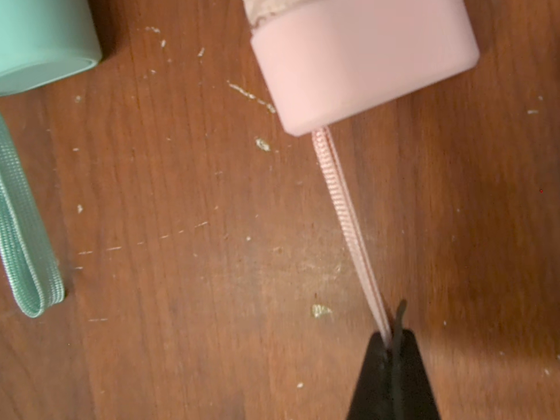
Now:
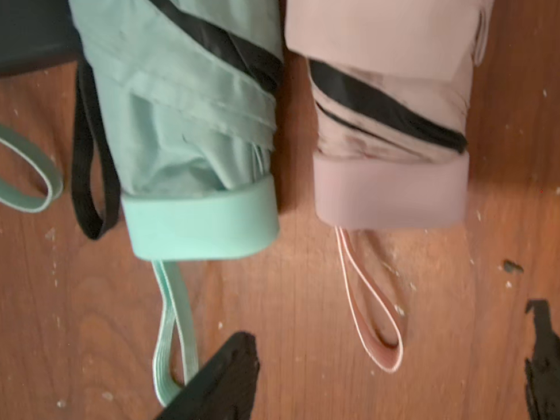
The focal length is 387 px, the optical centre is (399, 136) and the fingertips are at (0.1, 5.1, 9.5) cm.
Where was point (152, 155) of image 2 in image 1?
out of view
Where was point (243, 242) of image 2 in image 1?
[33, 41]
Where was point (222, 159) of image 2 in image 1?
out of view
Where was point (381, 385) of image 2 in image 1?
[262, 255]
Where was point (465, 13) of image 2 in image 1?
out of view
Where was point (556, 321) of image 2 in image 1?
[457, 116]
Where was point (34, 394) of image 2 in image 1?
out of view
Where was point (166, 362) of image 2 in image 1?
[17, 257]
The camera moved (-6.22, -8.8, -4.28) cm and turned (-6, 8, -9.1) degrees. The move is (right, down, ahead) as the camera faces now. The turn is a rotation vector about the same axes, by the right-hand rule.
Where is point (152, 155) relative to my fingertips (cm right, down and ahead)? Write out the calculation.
Same point in image 1: out of view, so can't triangulate
Depth ~ 13.0 cm
Right of the camera = (x - centre x) * depth / focal length = (152 - 399) * 13.0 / 387 = -8.3 cm
Down from the camera = (y - centre y) * depth / focal length = (155 - 136) * 13.0 / 387 = 0.6 cm
Offset = (right, down, depth) - fingertips = (-8.3, 0.6, 13.0) - (0.1, 5.1, 9.5) = (-8.4, -4.5, 3.5) cm
Would closing now pinch that exact spot? no
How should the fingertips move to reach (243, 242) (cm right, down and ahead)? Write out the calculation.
Same point in image 1: (33, 41)
Lens distortion: small
Without the rotation = (33, 41) rotated by (6, -8, 9.1) degrees = (-78, -98)
Parallax in y = -98 - 242 = -340 px
Pixels from centre = -98 - 136 = -234 px
Depth = (focal length * move down - pixels from centre * move ahead) / parallax = (387 * (-8.8) - (-234) * (-4.28)) / (-340) = (-3405.6 - 1001.52) / (-340) = -4407.12 / (-340) = 13.0 cm
Right of the camera ~ -5.2 cm
Down from the camera ~ 3.3 cm
Offset = (right, down, depth) - fingertips = (-5.2, 3.3, 13.0) - (0.1, 5.1, 9.5) = (-5.3, -1.8, 3.5) cm
Would closing now pinch that exact spot? no
